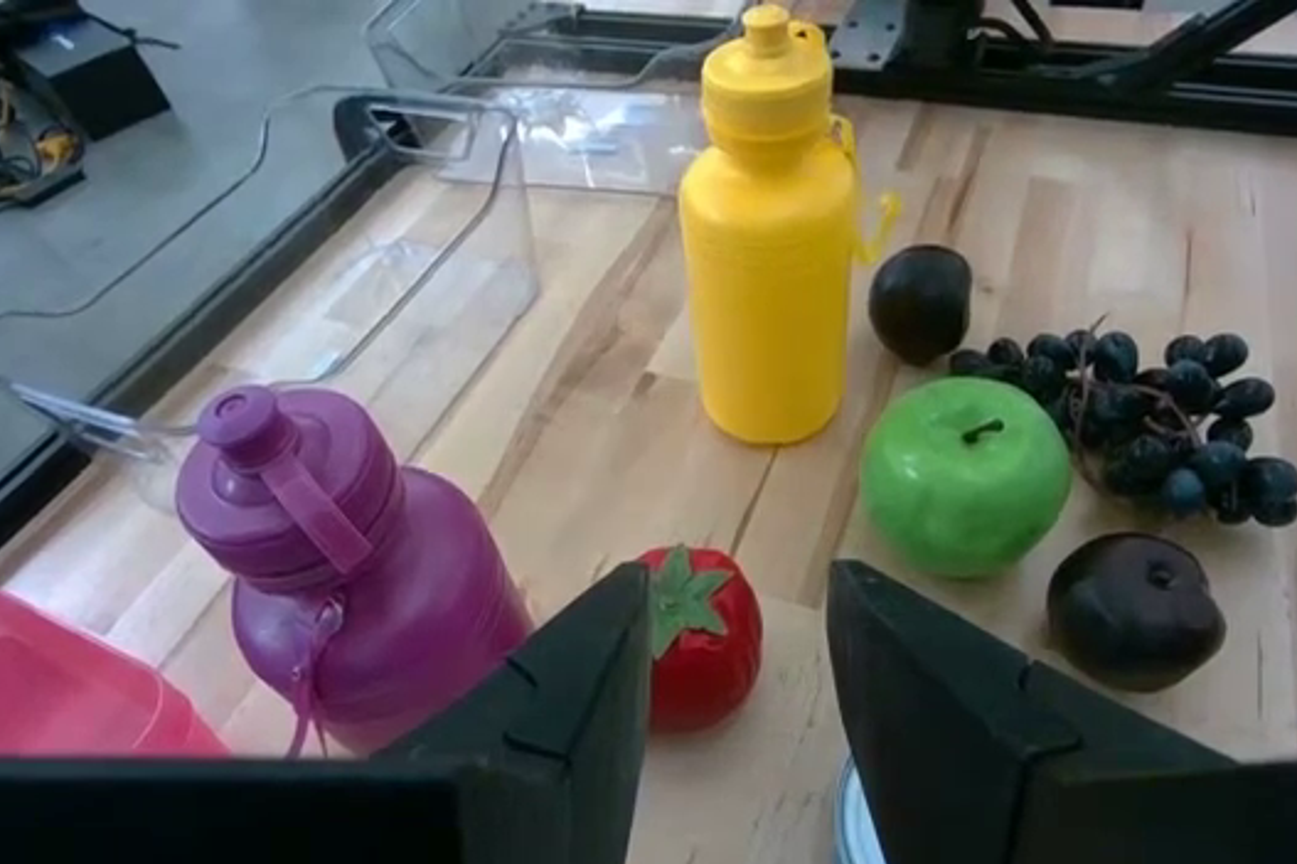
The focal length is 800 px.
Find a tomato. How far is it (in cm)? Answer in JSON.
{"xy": [705, 604], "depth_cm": 28.1}
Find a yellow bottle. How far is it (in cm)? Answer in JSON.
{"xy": [771, 242], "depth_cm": 30.6}
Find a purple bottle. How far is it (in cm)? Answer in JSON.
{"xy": [377, 604], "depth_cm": 19.6}
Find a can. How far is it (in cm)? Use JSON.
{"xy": [857, 850], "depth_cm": 26.2}
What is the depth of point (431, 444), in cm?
42.8
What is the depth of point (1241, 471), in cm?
32.4
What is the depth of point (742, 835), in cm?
28.7
